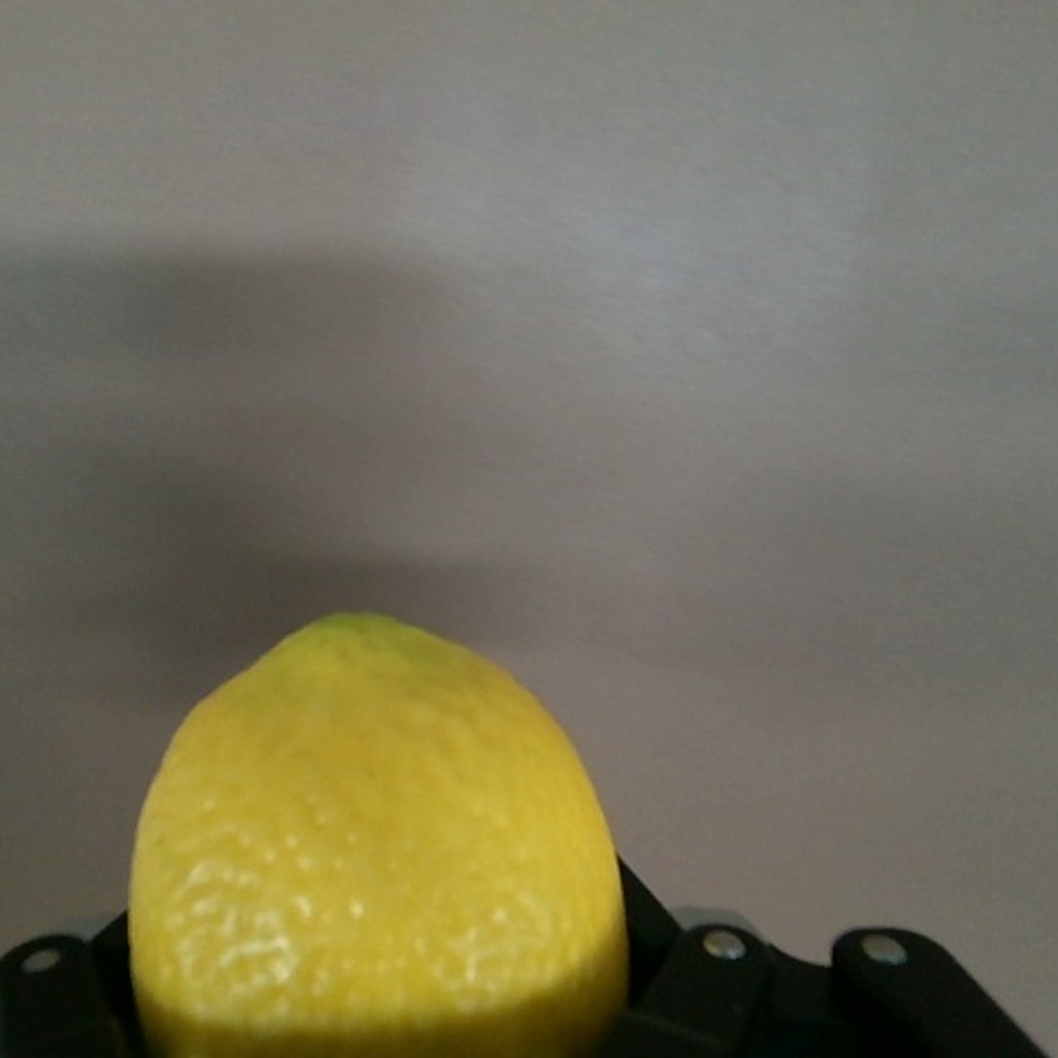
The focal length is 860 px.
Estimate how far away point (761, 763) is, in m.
0.296
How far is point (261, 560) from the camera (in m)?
0.275
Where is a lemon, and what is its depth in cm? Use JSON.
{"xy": [378, 871], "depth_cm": 9.2}
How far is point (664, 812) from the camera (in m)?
0.299
